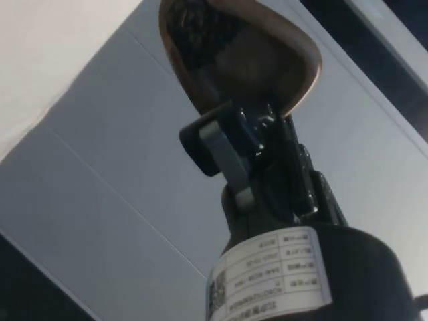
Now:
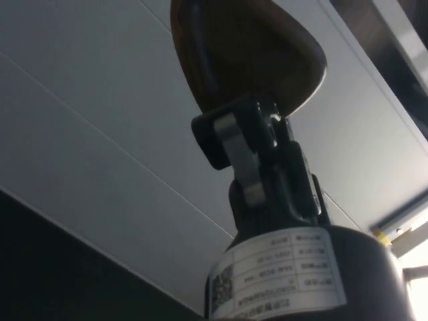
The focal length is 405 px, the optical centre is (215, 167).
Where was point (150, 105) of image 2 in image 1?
[215, 215]
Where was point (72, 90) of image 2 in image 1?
[143, 198]
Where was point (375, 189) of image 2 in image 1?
out of view
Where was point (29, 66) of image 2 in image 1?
[108, 175]
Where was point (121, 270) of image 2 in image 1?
out of view
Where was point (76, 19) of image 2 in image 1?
[153, 134]
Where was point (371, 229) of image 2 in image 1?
out of view
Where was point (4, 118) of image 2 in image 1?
[79, 222]
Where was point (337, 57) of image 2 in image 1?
[415, 172]
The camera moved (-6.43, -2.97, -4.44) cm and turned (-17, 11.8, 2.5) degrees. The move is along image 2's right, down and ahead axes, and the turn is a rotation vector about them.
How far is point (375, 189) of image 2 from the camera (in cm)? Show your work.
Same point in image 1: out of view, so can't triangulate
Depth ≈ 168.5 cm
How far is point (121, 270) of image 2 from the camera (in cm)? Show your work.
Same point in image 1: out of view, so can't triangulate
Depth ≈ 170.5 cm
